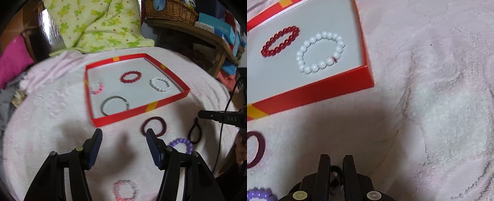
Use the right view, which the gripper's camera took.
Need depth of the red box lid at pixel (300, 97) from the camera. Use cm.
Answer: 17cm
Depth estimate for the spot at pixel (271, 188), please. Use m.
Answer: 0.14m
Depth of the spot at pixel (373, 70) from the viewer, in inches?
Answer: 7in
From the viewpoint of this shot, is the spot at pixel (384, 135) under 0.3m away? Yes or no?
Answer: yes
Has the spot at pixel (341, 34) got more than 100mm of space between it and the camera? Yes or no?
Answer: yes
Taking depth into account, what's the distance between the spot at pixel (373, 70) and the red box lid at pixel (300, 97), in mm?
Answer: 79mm
